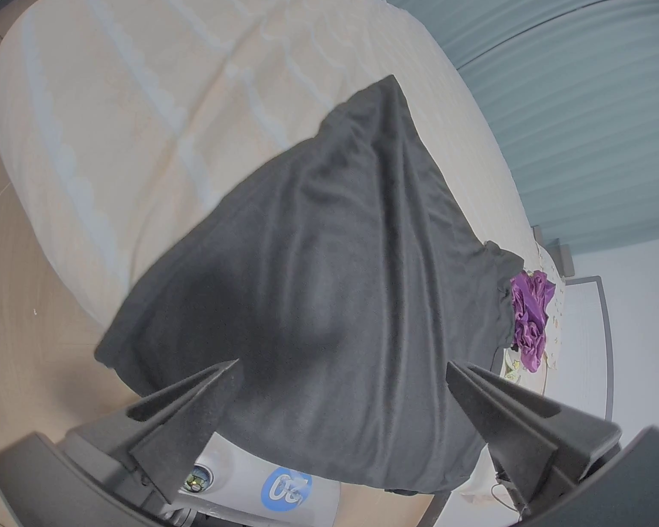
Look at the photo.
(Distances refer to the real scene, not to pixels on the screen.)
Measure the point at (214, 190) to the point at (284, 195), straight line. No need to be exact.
approx 5 cm
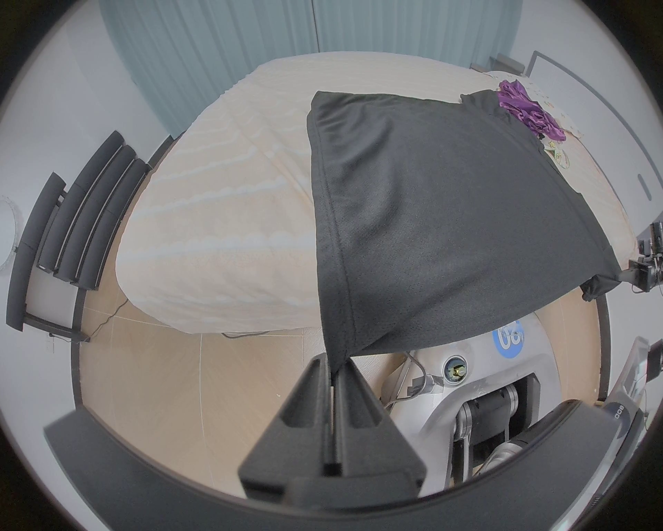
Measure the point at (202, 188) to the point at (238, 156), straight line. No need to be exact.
approx 8 cm
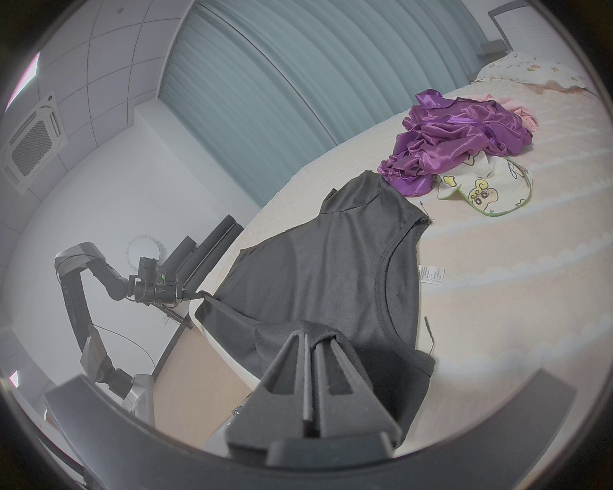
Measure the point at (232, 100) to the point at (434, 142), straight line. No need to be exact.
approx 215 cm
